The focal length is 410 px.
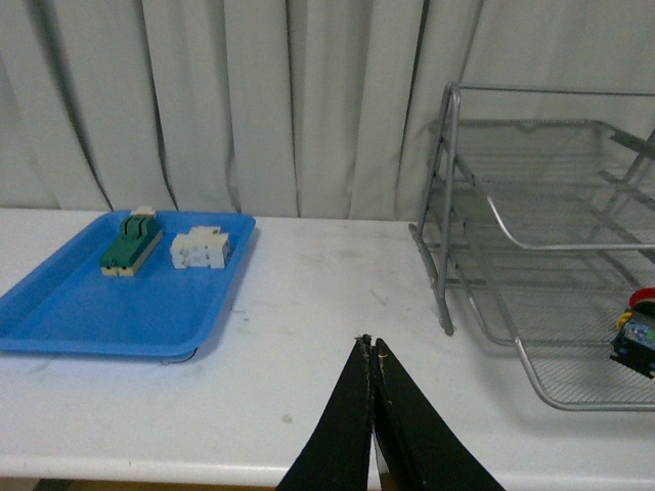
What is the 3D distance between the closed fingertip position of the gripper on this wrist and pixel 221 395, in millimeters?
351

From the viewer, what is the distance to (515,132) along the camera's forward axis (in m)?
0.646

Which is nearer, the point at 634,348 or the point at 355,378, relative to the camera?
the point at 355,378

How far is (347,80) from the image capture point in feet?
2.011

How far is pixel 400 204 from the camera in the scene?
2.389 feet

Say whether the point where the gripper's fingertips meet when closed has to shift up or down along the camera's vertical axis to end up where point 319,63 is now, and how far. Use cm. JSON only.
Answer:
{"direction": "up", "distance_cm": 29.3}

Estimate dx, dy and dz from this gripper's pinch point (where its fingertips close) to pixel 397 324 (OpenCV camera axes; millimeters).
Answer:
(80, 71, 414)

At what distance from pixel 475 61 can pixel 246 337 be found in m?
0.497

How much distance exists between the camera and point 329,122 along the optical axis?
64.6cm

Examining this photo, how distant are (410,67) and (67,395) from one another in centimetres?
59.0

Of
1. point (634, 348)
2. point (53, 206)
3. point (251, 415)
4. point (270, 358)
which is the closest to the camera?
point (634, 348)

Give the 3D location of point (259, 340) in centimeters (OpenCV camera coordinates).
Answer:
(-8.0, 10.4, 48.1)

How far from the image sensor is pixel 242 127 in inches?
25.45

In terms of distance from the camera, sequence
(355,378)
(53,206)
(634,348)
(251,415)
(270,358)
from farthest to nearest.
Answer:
(53,206) > (270,358) > (251,415) > (634,348) > (355,378)

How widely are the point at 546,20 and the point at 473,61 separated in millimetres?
104

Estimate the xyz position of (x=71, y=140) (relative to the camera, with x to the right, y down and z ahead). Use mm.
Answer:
(-420, -182, 664)

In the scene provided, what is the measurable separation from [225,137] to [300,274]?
25.9cm

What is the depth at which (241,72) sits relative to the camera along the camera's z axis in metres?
0.598

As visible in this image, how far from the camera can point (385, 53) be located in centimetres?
57.6

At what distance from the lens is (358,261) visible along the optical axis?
64.3 centimetres

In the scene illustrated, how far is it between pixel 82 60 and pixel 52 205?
29.2 cm

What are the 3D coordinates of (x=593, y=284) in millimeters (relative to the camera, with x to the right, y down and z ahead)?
(384, 48, 585)

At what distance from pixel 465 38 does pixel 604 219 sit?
1.128ft

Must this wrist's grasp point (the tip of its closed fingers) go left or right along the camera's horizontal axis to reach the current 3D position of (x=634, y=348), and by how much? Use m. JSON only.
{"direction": "right", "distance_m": 0.237}

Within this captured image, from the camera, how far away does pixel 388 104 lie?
2.030ft

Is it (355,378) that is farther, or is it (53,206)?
(53,206)

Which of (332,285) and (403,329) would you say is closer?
(403,329)
